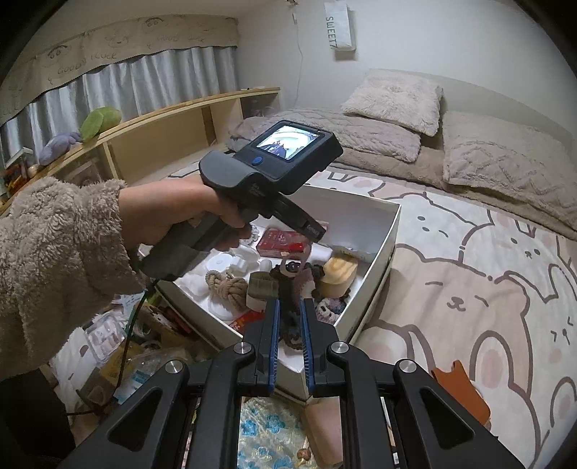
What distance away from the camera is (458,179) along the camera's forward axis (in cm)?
51.7

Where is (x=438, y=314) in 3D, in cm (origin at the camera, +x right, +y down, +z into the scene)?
(21.5, 9.6, 26.2)

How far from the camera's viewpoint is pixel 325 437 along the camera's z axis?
0.438 ft

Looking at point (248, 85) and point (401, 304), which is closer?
point (401, 304)

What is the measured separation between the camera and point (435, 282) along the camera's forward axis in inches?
12.05

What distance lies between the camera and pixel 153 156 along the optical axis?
90.3 centimetres

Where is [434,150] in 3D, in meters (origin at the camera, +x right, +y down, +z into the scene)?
(0.529, -0.361, 0.637)

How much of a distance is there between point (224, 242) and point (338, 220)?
8.39 inches

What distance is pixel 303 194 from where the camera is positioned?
0.373 meters

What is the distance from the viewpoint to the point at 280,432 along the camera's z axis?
14.9cm

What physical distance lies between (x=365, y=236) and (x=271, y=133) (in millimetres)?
216

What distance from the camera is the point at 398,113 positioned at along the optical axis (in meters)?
0.653

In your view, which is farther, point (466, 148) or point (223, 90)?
point (223, 90)

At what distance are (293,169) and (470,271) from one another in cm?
36.5

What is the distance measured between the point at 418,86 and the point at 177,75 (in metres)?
1.207

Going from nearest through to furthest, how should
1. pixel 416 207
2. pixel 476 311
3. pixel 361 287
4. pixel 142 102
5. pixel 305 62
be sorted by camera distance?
1. pixel 361 287
2. pixel 476 311
3. pixel 416 207
4. pixel 142 102
5. pixel 305 62

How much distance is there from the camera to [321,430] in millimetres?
138

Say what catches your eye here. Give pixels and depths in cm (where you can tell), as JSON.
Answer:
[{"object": "fuzzy beige sleeve", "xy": [61, 260]}, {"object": "bear-print blanket", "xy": [468, 288], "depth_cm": 28.0}, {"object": "hanging tag", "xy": [339, 25]}, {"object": "white box", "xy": [391, 231], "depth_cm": 23.9}, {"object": "small screen", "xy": [286, 144], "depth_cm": 19.2}]
